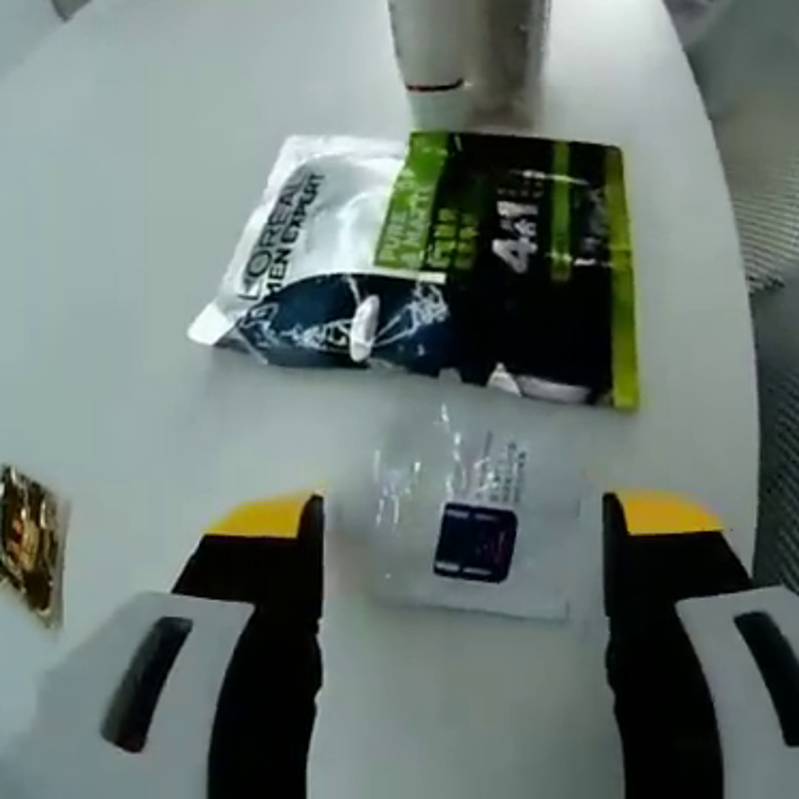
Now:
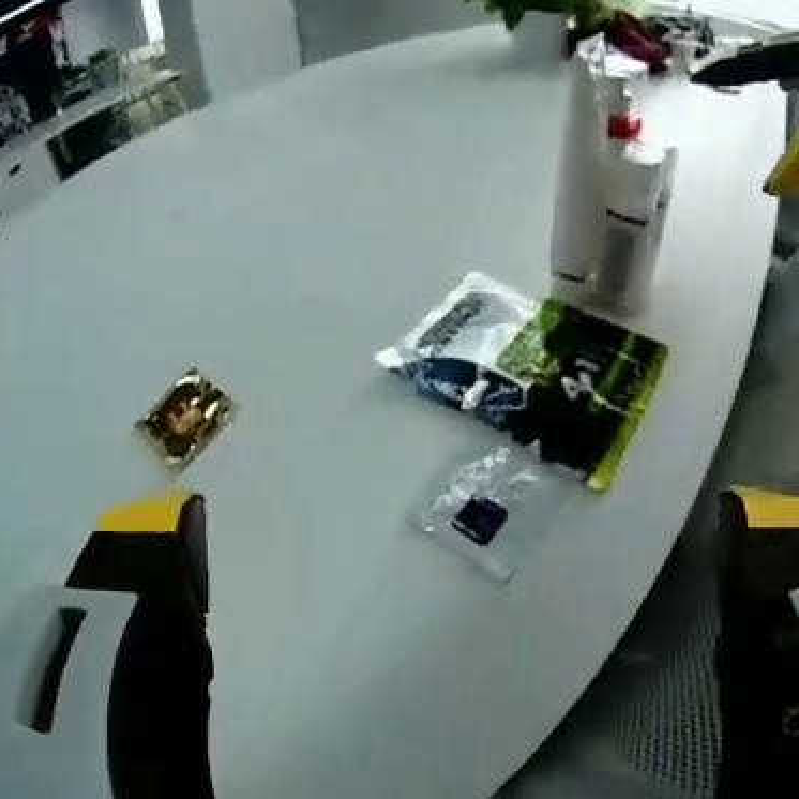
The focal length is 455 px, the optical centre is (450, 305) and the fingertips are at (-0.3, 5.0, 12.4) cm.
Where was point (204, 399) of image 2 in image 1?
[30, 505]
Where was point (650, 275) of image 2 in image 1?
[547, 60]
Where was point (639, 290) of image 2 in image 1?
[542, 82]
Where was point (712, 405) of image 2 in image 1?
[709, 212]
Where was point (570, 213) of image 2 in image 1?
out of view
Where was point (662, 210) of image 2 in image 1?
out of view
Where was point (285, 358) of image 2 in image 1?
[86, 392]
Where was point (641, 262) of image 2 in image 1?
[539, 37]
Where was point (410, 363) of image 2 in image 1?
[243, 317]
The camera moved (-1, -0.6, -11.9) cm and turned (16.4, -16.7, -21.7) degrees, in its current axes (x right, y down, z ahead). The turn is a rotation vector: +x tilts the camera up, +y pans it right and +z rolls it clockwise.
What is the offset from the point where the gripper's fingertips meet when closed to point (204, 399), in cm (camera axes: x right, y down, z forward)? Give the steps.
In image 1: (30, 505)
Lens distortion: too large to triangulate
Estimated depth ≈ 27.5 cm
Right of the camera ≈ -16.9 cm
Down from the camera ≈ 6.5 cm
From the fingertips = (right, down, depth) - fingertips = (-16.9, 6.5, 27.5) - (-0.3, 5.0, 12.4) = (-16.6, 1.5, 15.1) cm
Between the fingers? no
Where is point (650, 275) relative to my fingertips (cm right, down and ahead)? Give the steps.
In image 1: (547, 60)
Lens distortion: large, but it mostly cancels out here
With the camera's turn undone = (547, 60) rotated by (-16.4, 16.7, 21.7) degrees = (746, 265)
Parallax in x = 746 - 650 = 96 px
Pixels from centre = 746 - 450 = 296 px
Depth = (focal length × move right - pixels from centre × move ahead) / parallax = (455 × (-1) - 296 × (-11.9)) / 96 = (-455 - (-3522.4)) / 96 = 3067.4 / 96 = 32.0 cm
Right of the camera ≈ 15.0 cm
Down from the camera ≈ -2.3 cm
From the fingertips = (right, down, depth) - fingertips = (15.0, -2.3, 32.0) - (-0.3, 5.0, 12.4) = (15.3, -7.3, 19.6) cm
Between the fingers? no
